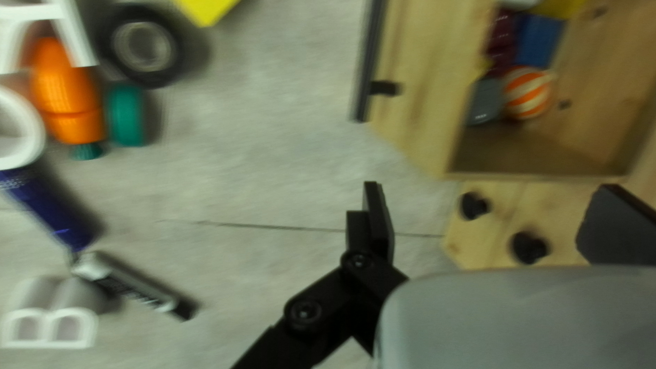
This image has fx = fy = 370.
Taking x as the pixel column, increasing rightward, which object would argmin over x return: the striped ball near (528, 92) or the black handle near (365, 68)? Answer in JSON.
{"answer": "the black handle"}
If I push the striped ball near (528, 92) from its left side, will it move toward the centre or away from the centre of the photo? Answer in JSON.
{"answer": "away from the centre"}
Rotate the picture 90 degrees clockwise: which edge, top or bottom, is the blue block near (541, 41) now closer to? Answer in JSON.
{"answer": "bottom"}
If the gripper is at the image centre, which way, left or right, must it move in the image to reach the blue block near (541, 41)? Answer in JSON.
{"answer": "right"}
